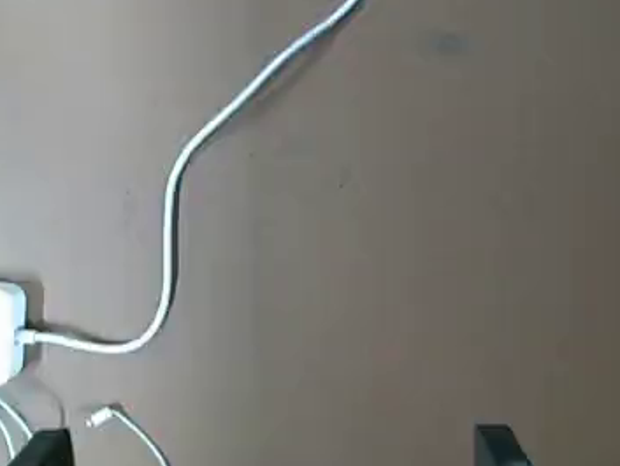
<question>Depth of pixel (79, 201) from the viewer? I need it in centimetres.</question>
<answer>around 61.6 centimetres</answer>
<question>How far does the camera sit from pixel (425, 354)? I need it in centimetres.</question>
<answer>around 62.9 centimetres</answer>
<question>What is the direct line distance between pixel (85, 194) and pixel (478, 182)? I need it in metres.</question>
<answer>around 0.354 metres</answer>
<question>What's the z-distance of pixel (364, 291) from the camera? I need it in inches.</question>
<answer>around 24.5 inches</answer>
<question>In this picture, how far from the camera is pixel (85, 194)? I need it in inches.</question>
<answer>around 24.2 inches</answer>
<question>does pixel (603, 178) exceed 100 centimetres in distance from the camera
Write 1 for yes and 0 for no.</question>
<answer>0</answer>
